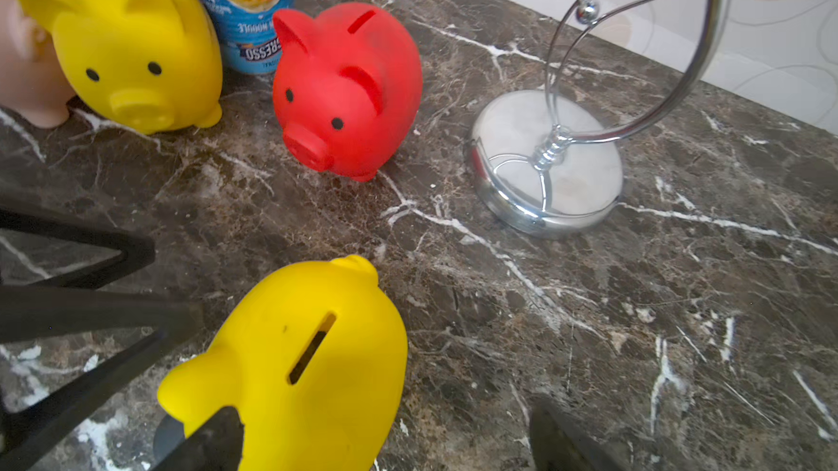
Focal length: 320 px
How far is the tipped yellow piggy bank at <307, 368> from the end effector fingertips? roughly 52 mm
